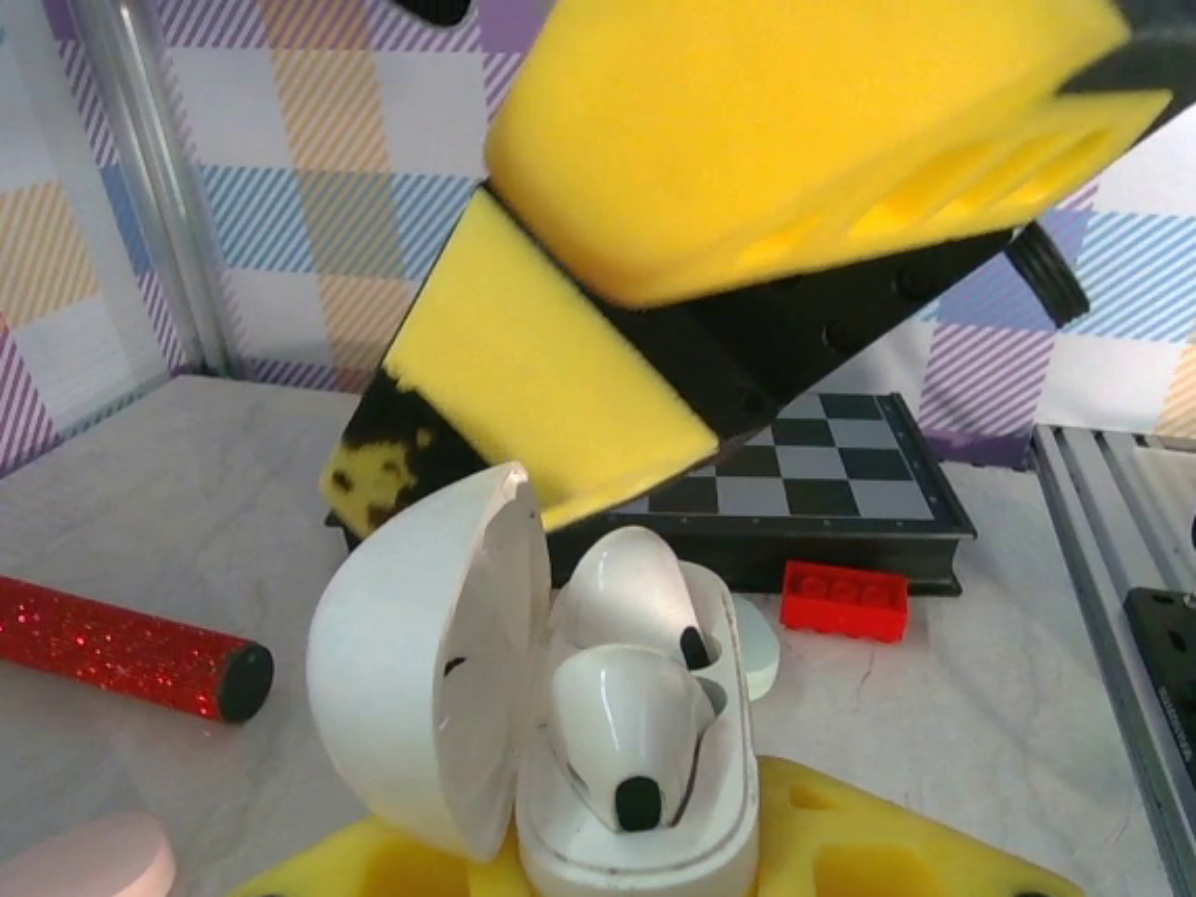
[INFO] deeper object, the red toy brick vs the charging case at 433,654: red toy brick
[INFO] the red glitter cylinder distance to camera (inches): 14
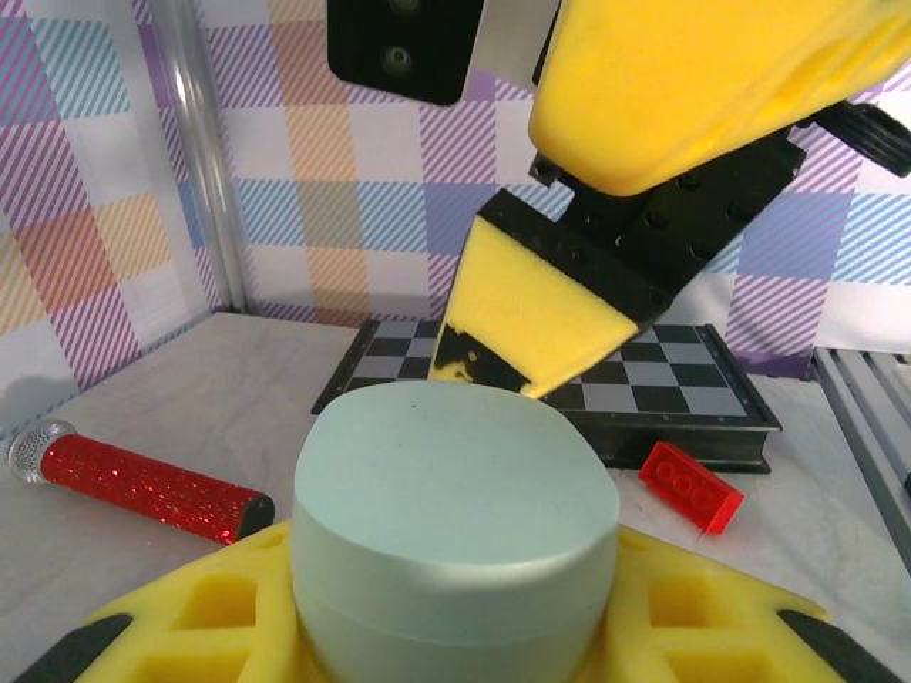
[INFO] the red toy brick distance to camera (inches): 15
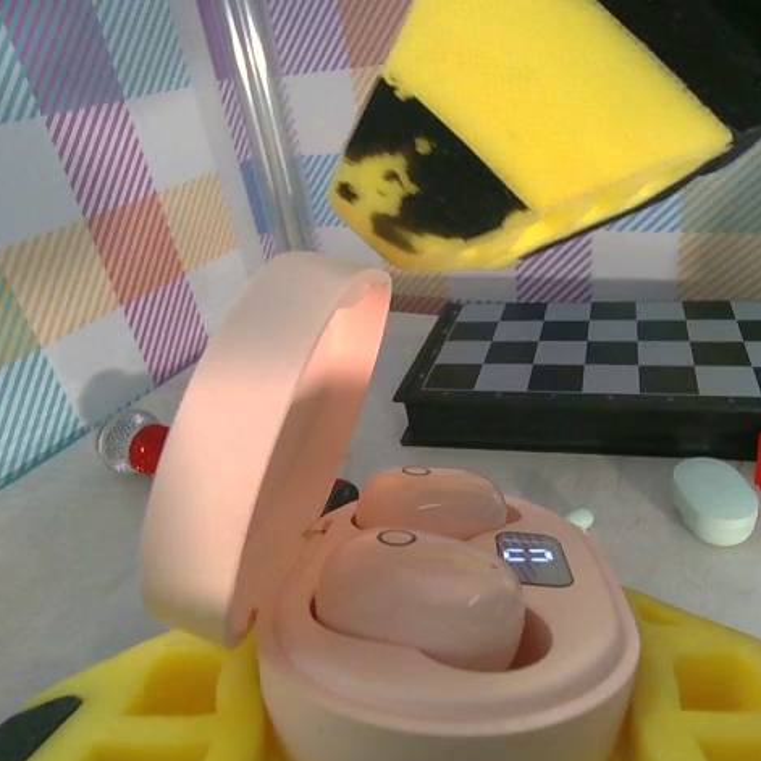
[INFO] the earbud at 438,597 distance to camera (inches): 2
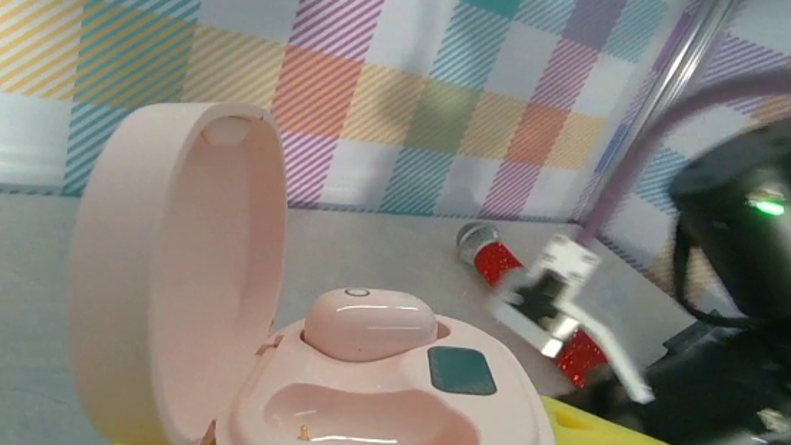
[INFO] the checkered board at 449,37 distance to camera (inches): 25
